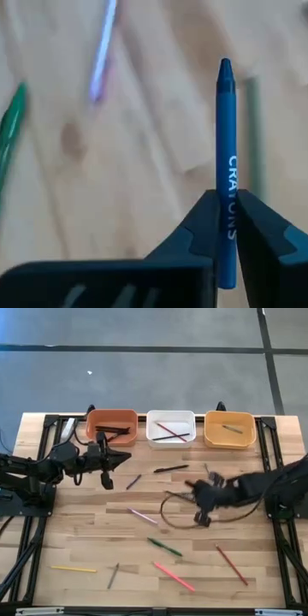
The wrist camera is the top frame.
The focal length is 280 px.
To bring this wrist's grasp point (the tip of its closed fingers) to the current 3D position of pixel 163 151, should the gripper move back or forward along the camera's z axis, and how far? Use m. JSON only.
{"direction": "forward", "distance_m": 0.114}

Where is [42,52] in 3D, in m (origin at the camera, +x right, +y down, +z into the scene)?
(-0.095, -0.088, 0.261)

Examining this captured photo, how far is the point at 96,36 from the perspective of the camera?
10.04 inches

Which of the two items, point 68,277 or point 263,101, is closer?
point 68,277

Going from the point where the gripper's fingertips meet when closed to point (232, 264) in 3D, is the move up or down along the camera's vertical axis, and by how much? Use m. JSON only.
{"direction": "down", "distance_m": 0.019}

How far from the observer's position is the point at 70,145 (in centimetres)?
23.4

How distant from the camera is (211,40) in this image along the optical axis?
23.5 cm

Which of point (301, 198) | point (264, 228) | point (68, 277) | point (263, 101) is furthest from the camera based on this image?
point (263, 101)

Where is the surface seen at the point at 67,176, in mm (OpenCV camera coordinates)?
(-65, 18, 228)

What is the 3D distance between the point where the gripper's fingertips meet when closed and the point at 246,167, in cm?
10.7

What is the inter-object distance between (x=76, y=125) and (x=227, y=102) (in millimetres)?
168

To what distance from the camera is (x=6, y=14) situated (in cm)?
27.8

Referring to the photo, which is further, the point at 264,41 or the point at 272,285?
the point at 264,41

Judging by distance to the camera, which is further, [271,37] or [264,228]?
[271,37]

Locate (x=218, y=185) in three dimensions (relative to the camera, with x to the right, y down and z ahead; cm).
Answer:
(2.3, 1.1, 9.7)

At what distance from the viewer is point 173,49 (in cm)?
23.9

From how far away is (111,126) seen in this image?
9.14 inches

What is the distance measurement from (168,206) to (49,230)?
9.0cm

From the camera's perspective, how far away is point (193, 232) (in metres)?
0.070

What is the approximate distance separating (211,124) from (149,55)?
0.269 ft

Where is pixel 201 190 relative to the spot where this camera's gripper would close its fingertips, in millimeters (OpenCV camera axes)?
(6, 9, 101)

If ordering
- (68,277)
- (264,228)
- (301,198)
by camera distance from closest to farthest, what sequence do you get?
(68,277) < (264,228) < (301,198)

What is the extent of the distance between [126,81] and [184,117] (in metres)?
0.059

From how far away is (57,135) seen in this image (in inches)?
9.40

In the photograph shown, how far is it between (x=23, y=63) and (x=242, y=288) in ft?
0.836

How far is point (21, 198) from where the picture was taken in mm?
231

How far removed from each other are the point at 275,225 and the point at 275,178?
140mm
